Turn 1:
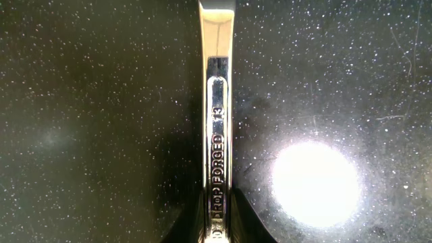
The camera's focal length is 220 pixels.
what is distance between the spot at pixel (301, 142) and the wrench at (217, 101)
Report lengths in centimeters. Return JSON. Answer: {"answer_cm": 4.3}
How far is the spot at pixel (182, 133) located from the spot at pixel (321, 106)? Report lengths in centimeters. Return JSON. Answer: {"answer_cm": 6.3}
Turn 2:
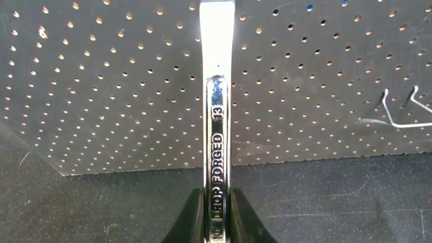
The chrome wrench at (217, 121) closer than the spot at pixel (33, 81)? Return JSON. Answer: {"answer": true}
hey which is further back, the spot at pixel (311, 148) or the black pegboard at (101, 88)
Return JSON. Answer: {"answer": "spot at pixel (311, 148)"}
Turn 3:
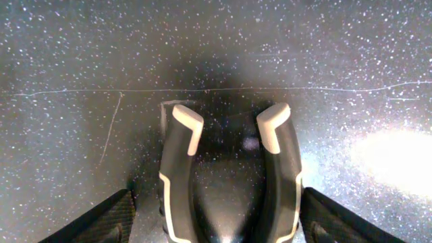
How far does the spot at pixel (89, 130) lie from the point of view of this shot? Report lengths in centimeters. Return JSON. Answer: {"answer_cm": 9.0}
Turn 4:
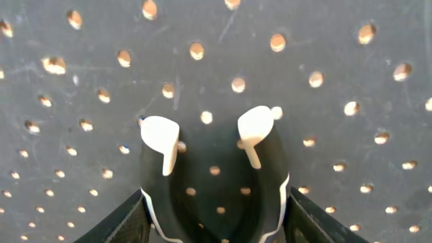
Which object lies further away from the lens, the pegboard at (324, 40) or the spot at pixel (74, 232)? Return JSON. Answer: {"answer": "spot at pixel (74, 232)"}
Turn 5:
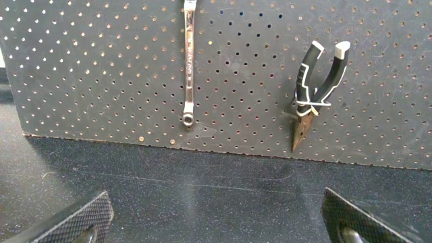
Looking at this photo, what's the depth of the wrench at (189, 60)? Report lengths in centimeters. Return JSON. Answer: {"answer_cm": 29.8}
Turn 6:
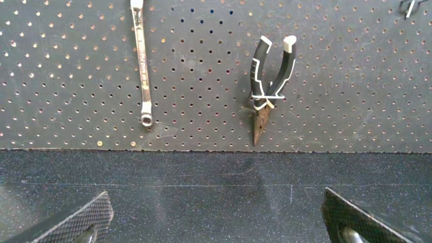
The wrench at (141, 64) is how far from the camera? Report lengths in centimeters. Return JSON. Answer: {"answer_cm": 29.7}
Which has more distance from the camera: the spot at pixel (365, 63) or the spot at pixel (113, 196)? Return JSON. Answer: {"answer": "spot at pixel (365, 63)"}
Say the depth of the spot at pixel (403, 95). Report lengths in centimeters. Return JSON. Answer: {"answer_cm": 34.3}
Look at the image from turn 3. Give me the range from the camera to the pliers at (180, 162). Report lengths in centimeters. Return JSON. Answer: {"answer_cm": 8.2}
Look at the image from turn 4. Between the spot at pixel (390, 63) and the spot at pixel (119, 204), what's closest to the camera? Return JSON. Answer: {"answer": "spot at pixel (390, 63)"}
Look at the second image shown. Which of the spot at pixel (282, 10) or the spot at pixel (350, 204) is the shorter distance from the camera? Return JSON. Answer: {"answer": "spot at pixel (282, 10)"}
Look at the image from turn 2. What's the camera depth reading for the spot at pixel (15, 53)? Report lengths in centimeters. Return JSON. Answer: {"answer_cm": 20.1}
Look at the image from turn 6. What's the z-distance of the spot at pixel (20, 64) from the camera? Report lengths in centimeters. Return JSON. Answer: {"answer_cm": 29.4}
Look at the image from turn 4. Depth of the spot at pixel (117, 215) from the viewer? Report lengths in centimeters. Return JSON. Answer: {"answer_cm": 7.6}
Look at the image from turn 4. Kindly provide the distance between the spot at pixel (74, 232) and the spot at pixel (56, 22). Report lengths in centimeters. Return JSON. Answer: {"answer_cm": 11.7}
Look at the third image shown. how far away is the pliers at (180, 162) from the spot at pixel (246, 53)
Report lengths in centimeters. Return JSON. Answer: {"answer_cm": 5.0}
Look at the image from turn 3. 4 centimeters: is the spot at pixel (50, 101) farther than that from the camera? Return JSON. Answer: {"answer": true}
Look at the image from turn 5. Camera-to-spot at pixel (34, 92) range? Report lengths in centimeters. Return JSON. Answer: {"answer_cm": 34.4}
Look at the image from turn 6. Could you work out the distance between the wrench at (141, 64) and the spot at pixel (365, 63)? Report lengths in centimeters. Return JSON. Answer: {"answer_cm": 32.5}
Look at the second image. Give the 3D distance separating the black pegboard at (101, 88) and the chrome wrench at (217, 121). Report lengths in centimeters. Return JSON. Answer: {"answer_cm": 18.5}
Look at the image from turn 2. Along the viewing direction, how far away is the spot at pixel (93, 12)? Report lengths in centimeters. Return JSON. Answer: {"answer_cm": 17.4}
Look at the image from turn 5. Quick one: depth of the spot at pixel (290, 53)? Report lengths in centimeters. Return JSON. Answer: {"answer_cm": 30.0}
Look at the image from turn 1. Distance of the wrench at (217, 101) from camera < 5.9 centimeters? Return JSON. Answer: {"answer": false}
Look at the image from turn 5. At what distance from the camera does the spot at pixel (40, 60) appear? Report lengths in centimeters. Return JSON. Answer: {"answer_cm": 32.5}
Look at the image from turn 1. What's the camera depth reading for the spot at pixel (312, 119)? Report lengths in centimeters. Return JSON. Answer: {"answer_cm": 9.9}
